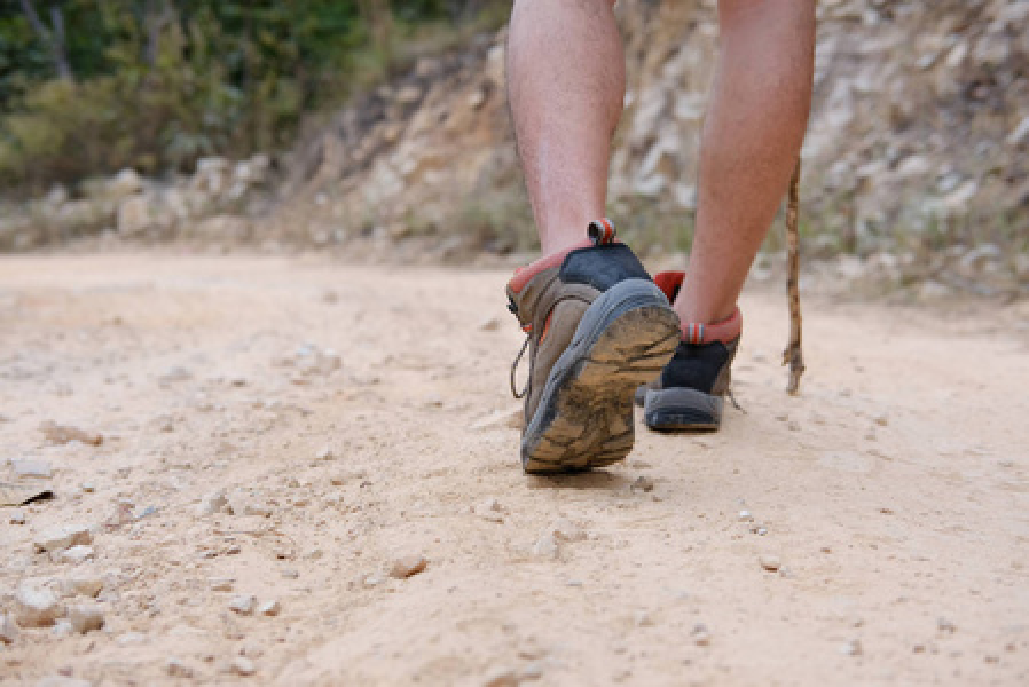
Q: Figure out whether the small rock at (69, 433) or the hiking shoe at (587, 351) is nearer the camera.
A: The hiking shoe
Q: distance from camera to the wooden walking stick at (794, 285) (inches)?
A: Approx. 65.5 inches
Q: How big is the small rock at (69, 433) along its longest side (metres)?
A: Approx. 0.071 metres
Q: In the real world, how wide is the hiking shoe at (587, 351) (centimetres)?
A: Approx. 13.1 centimetres
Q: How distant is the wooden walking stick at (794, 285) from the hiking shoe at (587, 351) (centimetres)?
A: Approx. 49.5 centimetres
